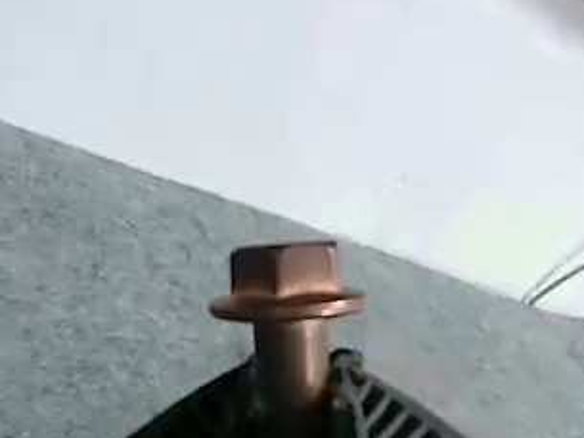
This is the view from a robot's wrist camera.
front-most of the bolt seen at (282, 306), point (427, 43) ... the bolt seen at (282, 306)
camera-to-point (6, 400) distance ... 31.5 cm
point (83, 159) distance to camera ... 47.4 cm
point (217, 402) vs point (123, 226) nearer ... point (217, 402)
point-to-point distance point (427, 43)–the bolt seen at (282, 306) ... 43.2 cm
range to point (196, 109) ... 49.2 cm
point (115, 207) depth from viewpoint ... 45.9 cm
